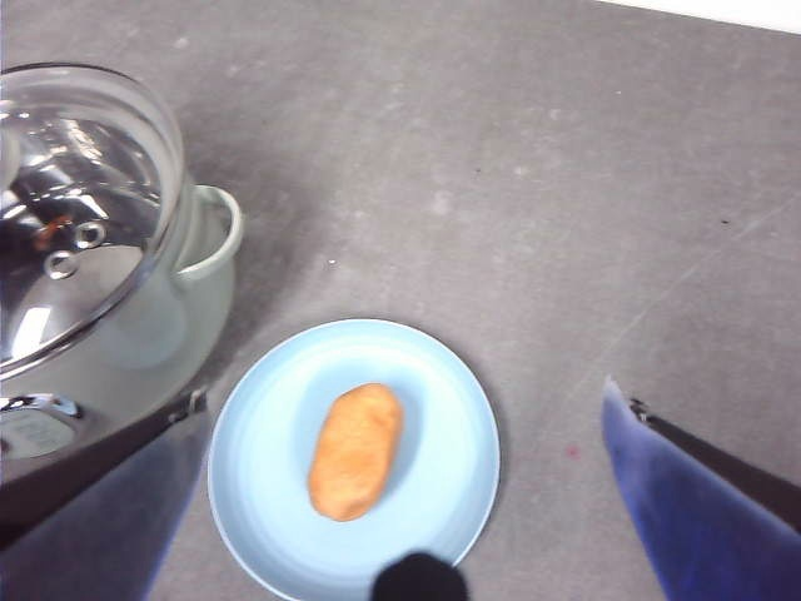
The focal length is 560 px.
[INFO] the potato_width (m): 0.05
[INFO] the potato len (m): 0.09
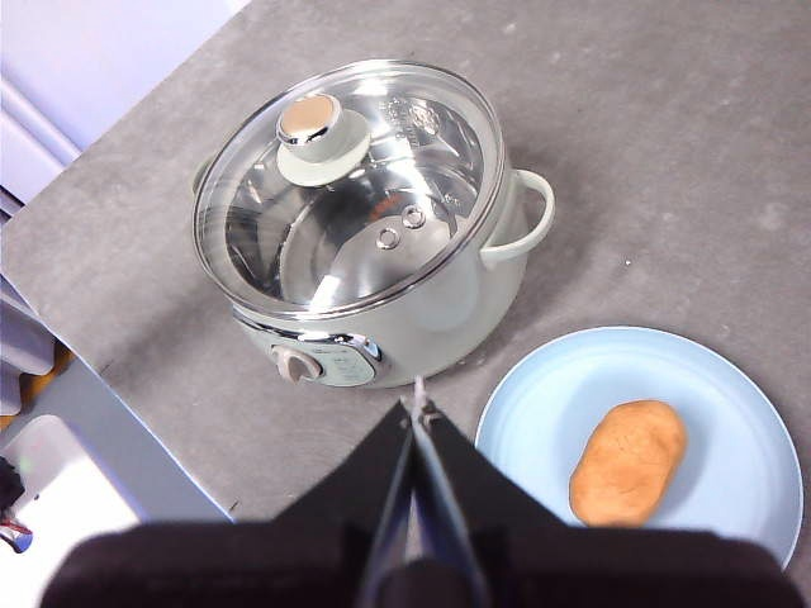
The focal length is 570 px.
[INFO] the steamer_width (m): 0.23
